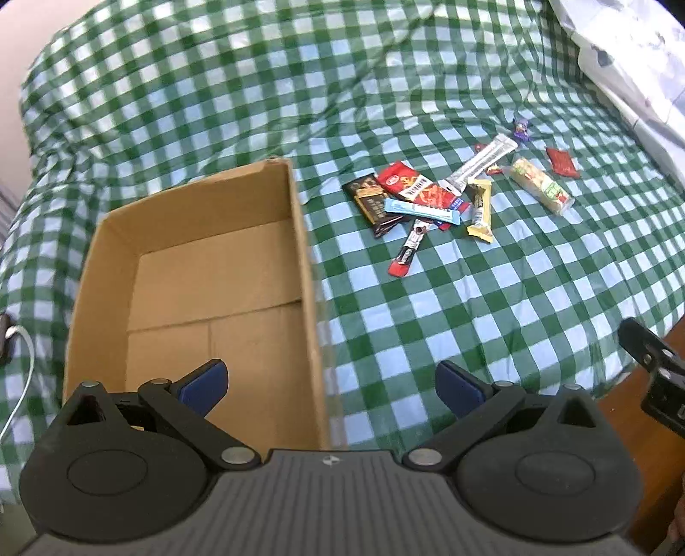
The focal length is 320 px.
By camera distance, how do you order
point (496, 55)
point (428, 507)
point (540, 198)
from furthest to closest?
1. point (496, 55)
2. point (540, 198)
3. point (428, 507)

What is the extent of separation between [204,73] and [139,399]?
0.590 meters

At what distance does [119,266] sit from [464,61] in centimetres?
74.3

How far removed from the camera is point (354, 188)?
1.481ft

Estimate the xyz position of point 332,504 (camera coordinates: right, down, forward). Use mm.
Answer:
(0, 38, 46)

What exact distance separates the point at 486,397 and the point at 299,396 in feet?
0.815

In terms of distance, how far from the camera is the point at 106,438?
0.177 ft

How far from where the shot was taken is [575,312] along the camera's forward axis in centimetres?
31.8

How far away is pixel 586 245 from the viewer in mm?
356

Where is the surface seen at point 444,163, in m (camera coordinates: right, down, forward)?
(0.181, -0.201, 0.472)

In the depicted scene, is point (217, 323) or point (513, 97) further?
point (513, 97)

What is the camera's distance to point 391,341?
1.143 ft

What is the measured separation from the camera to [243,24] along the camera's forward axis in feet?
1.327

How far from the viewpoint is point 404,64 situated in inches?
19.79

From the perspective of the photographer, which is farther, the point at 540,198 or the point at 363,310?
the point at 540,198

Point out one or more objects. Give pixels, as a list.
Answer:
- empty brown cardboard box (308, 274)
- white cable (31, 353)

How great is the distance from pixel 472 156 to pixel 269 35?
41.7 cm

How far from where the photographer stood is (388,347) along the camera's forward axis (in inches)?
13.61
